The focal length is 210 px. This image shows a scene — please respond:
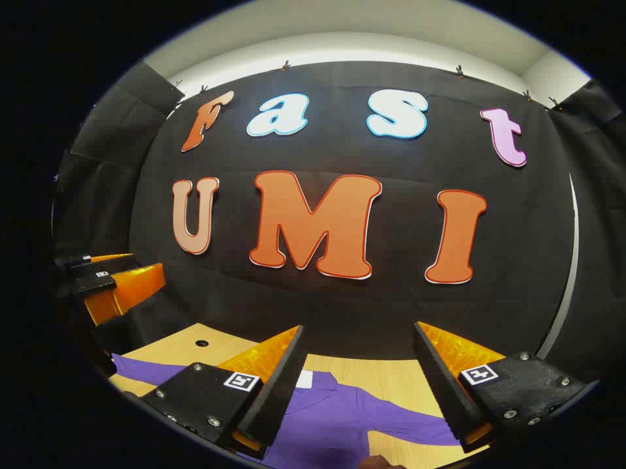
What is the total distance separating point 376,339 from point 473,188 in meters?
0.614

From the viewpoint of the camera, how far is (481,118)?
40.0 cm

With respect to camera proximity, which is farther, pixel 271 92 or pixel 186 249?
pixel 186 249

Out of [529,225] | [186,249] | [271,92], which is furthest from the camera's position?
[186,249]

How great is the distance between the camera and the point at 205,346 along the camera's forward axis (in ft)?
1.999

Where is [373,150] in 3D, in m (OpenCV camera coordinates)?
(0.150, -0.253, 0.499)

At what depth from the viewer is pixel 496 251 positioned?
444mm

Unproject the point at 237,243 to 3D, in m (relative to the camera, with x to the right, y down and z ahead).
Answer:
(-0.233, 0.031, 0.618)

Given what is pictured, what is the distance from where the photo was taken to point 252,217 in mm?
591

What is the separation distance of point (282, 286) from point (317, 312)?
142 millimetres

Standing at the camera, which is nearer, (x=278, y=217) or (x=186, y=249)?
(x=278, y=217)

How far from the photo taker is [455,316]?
509 millimetres

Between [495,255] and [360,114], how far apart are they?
2.059 feet

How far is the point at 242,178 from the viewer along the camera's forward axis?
0.587 m

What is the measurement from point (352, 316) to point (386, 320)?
0.107 m

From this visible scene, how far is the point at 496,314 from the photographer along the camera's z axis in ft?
1.514

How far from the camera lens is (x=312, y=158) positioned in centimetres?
53.6

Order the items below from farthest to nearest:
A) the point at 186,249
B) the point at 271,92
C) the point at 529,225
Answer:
the point at 186,249 → the point at 271,92 → the point at 529,225

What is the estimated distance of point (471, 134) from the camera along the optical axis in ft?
1.383

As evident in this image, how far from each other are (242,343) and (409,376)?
62.3cm

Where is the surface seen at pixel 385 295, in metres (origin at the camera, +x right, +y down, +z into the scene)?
(0.201, 0.197, 0.547)

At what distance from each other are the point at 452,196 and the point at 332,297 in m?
0.465

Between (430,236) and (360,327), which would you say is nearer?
(430,236)
